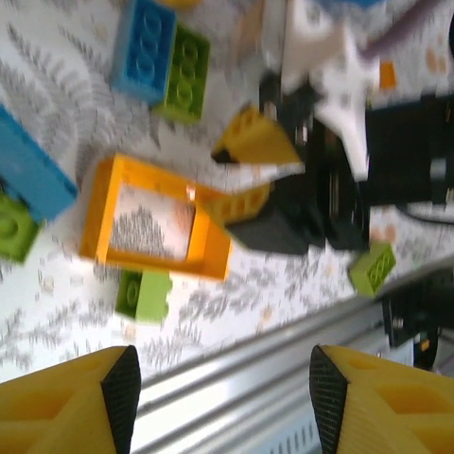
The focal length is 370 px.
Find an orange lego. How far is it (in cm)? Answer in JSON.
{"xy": [205, 260], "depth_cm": 28.8}
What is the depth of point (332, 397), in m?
0.077
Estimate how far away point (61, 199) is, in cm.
19.5
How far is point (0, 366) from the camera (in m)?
0.205
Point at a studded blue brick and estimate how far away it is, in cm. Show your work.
Pixel: (148, 24)
Endpoints: (114, 46), (170, 55)
Size in pixels = √((170 − 114)² + (55 − 46)²) = 57 px
True size ≈ 3.7 cm
Depth = focal length × true size ÷ size in pixels = 370 × 3.7 ÷ 57 = 24.0 cm
